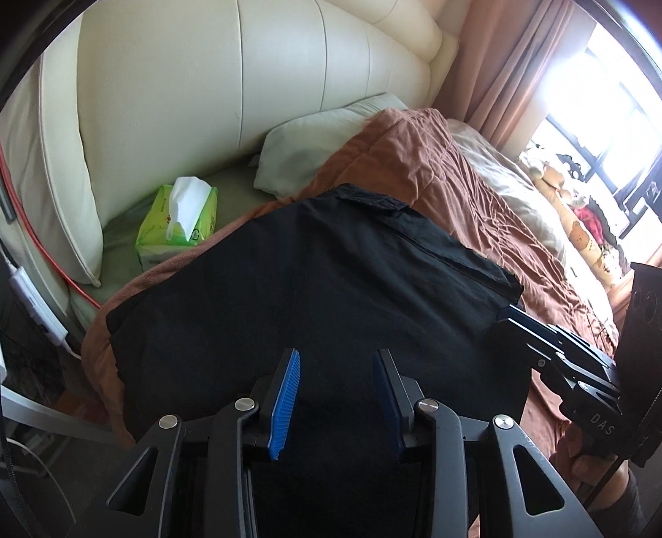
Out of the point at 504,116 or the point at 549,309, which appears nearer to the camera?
the point at 549,309

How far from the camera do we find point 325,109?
19.17 inches

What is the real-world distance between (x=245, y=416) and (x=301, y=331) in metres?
0.081

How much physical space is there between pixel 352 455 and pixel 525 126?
1651 millimetres

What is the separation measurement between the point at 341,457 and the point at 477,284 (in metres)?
0.179

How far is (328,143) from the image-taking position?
15.24 inches

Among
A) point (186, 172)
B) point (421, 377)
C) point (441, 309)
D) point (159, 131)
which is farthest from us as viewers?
point (186, 172)

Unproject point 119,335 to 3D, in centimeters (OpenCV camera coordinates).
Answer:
(-13.4, 3.9, 12.0)

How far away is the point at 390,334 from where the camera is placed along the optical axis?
15.5cm

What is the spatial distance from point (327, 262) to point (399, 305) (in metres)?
0.058

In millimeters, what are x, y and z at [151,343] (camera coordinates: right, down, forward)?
(-104, 41, 119)

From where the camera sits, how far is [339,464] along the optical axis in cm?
9.8

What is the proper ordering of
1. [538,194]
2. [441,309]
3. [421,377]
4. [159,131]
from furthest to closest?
[538,194]
[159,131]
[441,309]
[421,377]

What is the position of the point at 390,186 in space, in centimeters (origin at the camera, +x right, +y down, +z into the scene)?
(8.9, -12.4, 36.9)

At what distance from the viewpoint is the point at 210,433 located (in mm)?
60

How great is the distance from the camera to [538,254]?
2.229 ft

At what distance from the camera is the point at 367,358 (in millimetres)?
141

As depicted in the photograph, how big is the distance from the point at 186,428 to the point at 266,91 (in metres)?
0.433

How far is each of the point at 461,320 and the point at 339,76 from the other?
0.540m

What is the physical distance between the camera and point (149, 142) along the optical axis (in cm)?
23.4

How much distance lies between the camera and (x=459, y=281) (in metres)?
0.199

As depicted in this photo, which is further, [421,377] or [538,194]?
[538,194]

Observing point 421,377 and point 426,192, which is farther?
point 426,192
